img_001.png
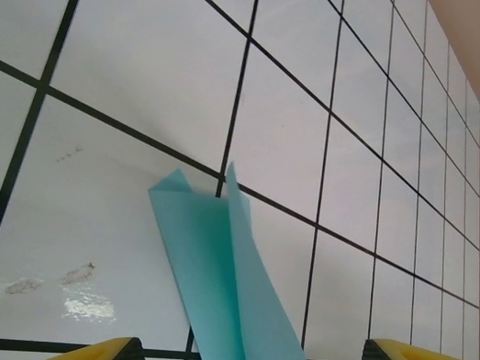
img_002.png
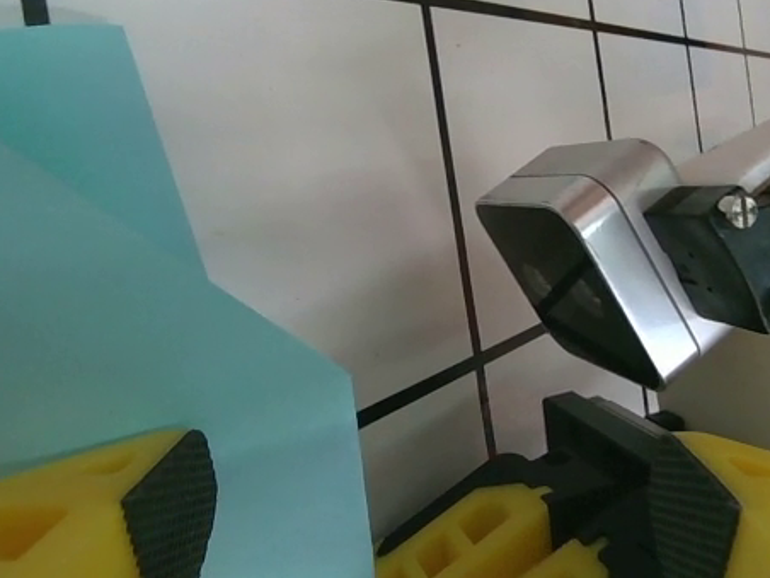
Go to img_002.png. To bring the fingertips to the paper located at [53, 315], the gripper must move 57 mm left, 14 mm up and 15 mm forward.
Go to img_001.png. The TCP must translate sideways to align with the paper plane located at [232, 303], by 11 mm left.
